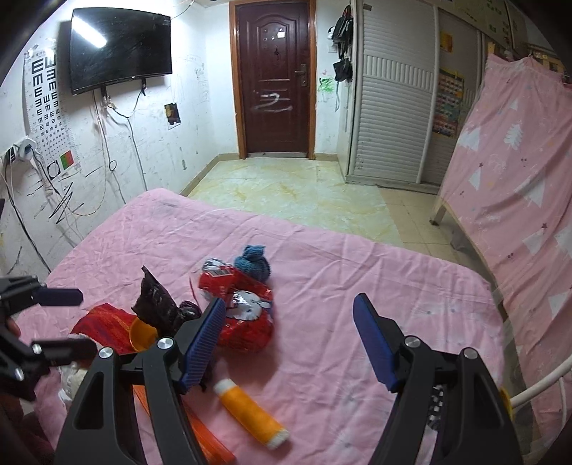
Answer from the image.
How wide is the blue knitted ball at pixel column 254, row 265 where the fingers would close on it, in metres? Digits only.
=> 0.030
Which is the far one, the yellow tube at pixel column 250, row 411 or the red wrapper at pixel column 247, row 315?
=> red wrapper
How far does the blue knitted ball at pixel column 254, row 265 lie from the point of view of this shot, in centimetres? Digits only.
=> 18.7
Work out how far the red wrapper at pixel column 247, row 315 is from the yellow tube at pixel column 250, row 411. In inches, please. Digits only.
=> 2.7
